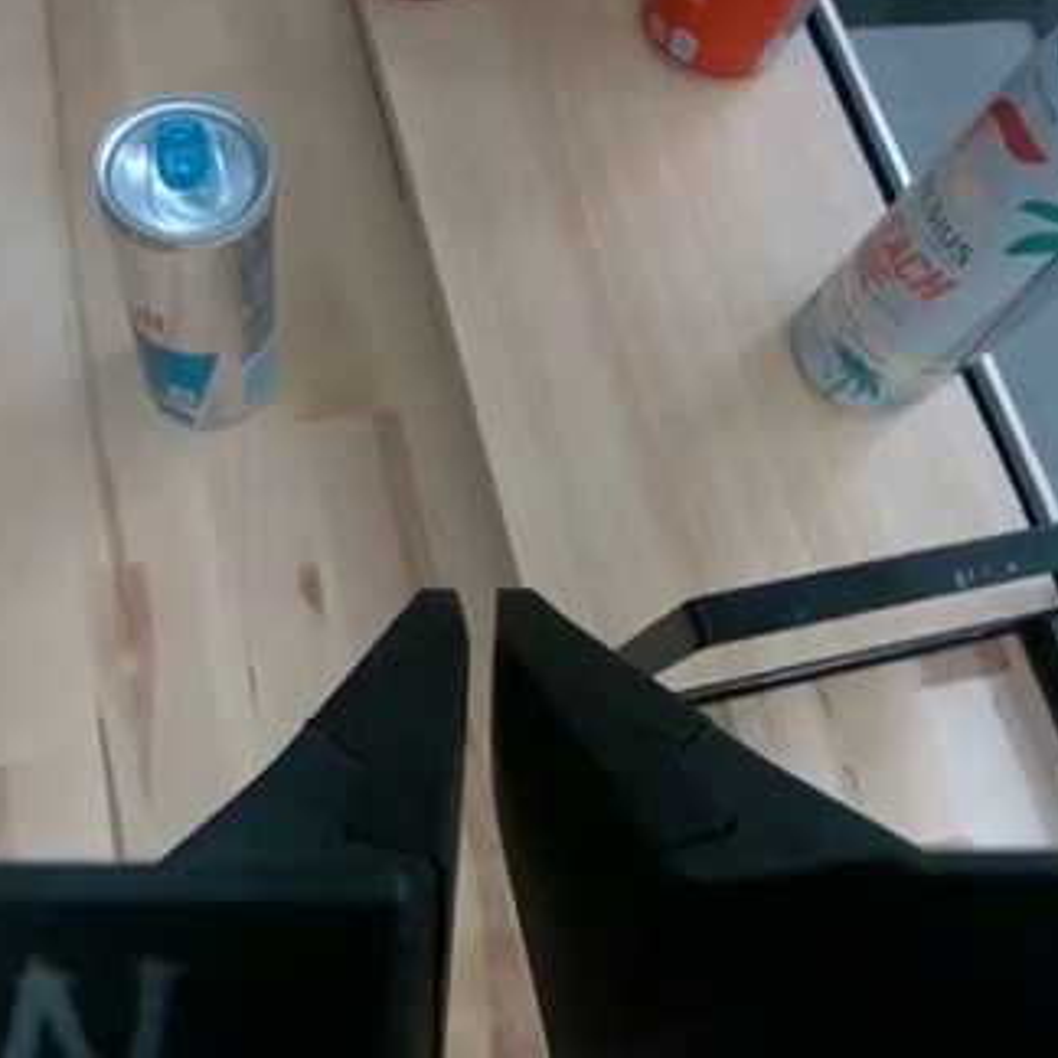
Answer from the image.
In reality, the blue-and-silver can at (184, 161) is 4.7 cm wide.
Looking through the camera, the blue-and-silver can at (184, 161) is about 31.1 cm away.
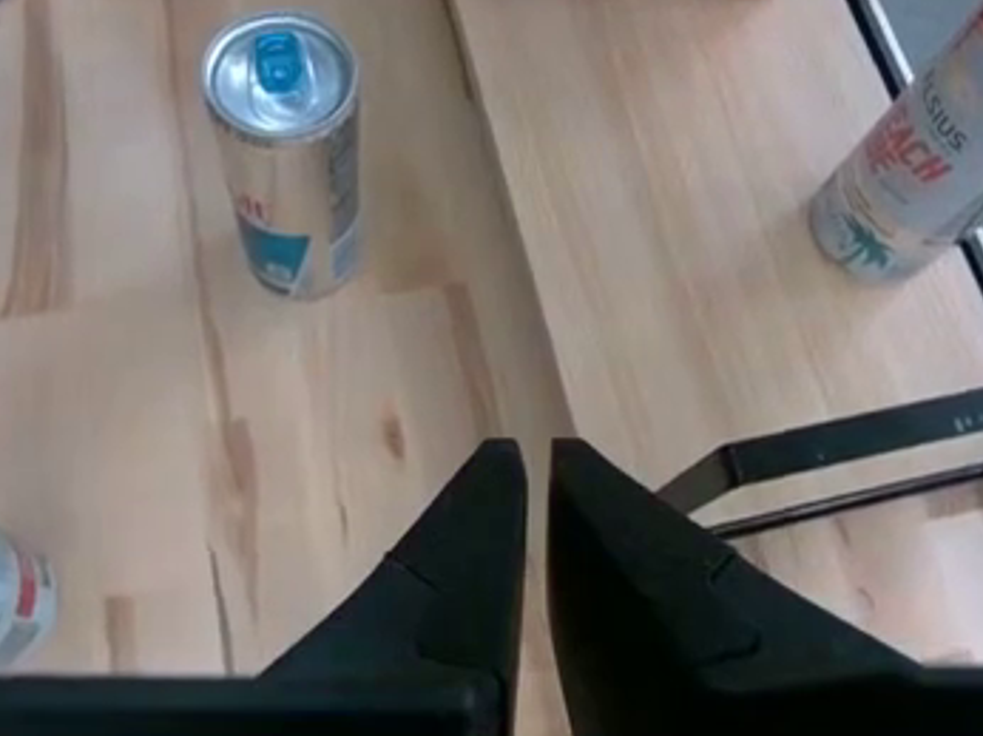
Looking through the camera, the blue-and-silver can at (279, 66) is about 31.1 cm away.
